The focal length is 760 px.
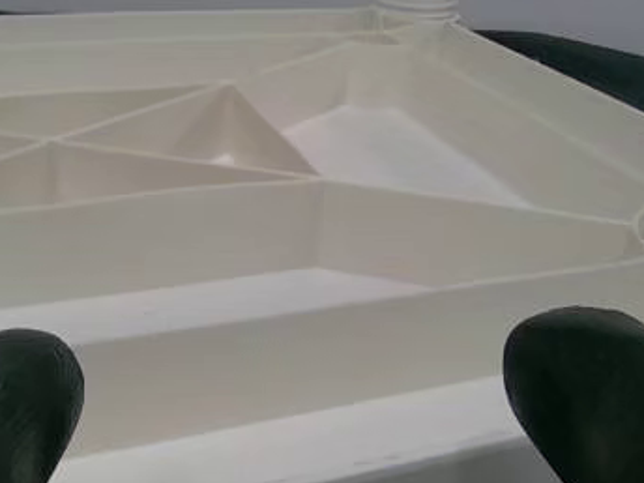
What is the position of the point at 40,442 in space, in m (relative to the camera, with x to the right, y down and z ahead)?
(-0.030, 0.022, 0.078)

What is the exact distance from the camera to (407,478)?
139 millimetres

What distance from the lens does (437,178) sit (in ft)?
1.060

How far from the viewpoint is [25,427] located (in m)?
0.075

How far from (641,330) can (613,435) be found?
0.046 feet

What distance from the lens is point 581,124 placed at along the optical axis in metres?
0.295

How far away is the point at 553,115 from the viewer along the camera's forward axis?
31.4cm

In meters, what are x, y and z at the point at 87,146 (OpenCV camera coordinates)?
(-0.074, -0.030, 0.234)

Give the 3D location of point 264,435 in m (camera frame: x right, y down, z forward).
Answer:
(-0.013, 0.045, 0.173)

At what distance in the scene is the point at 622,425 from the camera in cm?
8.1

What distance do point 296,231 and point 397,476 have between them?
0.349 feet

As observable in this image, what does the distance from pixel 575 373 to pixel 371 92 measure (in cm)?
34.5

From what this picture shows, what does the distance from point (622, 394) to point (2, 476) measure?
63mm

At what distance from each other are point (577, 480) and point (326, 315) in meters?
0.085

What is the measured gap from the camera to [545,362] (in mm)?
96

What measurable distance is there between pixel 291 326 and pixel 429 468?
44 mm

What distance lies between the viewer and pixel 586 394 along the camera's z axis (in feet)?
0.286

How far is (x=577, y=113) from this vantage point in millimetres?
297
